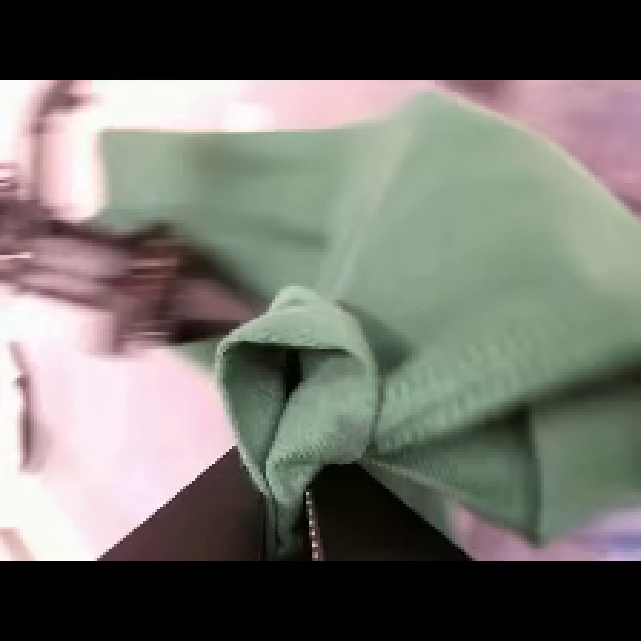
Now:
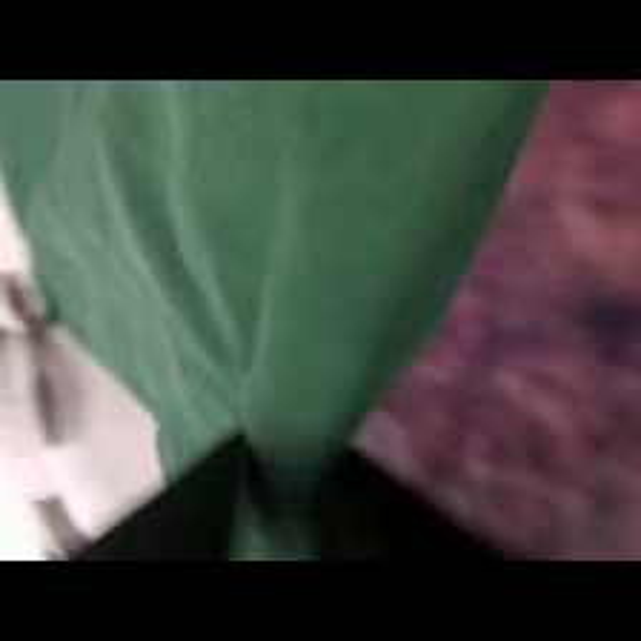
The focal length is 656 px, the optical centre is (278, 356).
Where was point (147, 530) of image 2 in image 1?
on the gripper
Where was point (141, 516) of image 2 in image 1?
on the gripper
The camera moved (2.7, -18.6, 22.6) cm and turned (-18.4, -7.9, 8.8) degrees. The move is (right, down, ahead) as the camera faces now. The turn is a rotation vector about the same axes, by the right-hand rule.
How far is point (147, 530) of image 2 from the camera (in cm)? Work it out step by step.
Same point in image 1: it moves with the camera, so can't triangulate
Depth by eye ≈ 13.0 cm
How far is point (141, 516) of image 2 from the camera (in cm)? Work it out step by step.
Same point in image 1: it moves with the camera, so can't triangulate
Depth by eye ≈ 13.6 cm
